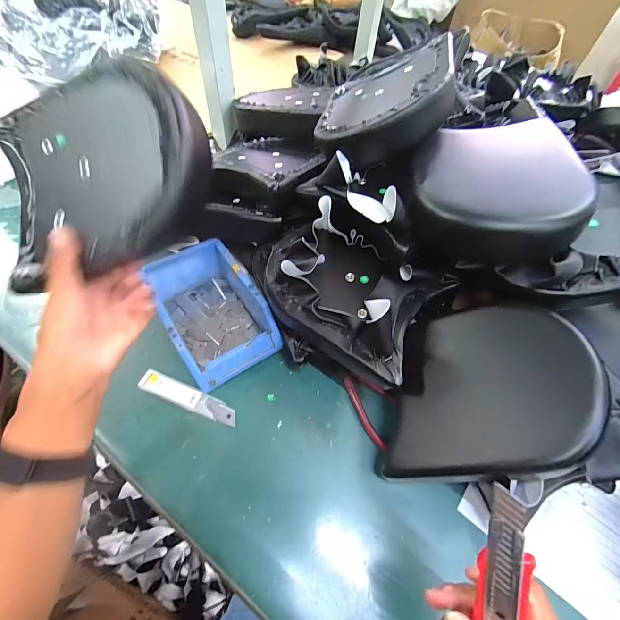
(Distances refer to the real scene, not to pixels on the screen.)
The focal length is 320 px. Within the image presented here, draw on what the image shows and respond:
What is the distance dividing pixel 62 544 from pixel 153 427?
14.1cm

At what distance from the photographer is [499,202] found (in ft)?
1.05

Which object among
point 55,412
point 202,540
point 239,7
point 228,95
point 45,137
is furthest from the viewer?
point 239,7

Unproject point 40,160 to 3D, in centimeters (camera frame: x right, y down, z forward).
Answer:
(-25.0, -13.8, 29.8)

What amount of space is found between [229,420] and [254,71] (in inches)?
38.57

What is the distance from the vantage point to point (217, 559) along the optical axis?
1.057ft

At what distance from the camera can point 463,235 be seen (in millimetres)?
380

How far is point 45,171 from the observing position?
0.973 ft

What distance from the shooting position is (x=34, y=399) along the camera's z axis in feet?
0.81

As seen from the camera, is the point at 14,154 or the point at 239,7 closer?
the point at 14,154

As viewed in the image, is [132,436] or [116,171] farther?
[132,436]

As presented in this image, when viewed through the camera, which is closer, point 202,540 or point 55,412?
point 55,412

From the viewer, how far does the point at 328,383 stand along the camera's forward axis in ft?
1.41

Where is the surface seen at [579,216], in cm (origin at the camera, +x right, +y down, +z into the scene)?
(23.8, -8.2, 28.3)

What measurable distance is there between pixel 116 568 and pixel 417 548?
784 millimetres

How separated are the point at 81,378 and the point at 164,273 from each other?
217 millimetres

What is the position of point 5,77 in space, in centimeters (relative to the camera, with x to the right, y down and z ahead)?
(-67.3, -51.5, 71.0)

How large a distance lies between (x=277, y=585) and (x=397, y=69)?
0.63m

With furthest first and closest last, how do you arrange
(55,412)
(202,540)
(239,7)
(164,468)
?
(239,7) > (164,468) > (202,540) > (55,412)

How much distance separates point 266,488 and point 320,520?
69 millimetres

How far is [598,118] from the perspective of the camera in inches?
30.56

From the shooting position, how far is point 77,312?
0.27 meters

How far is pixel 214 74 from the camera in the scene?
1.823ft
